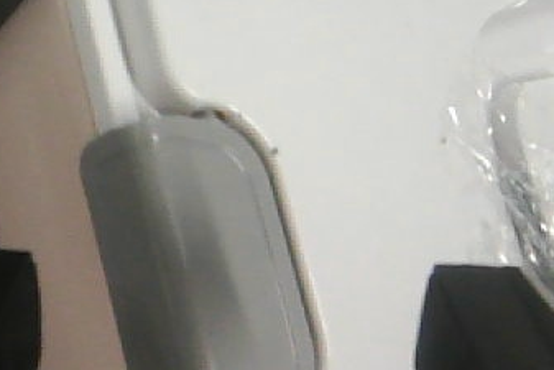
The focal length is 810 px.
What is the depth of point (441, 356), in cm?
10.0
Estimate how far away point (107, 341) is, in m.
0.187
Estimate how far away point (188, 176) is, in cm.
15.3
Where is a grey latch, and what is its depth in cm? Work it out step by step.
Position in the image: (211, 316)
Endpoints: (117, 319), (295, 276)
Size in the image = sqrt((295 - 117)**2 + (319 - 276)**2) = 183 px
Physical size ~ 3.6 cm
Distance from the camera = focal length * physical size / size in the image = 810 * 3.6 / 183 = 15.9 cm
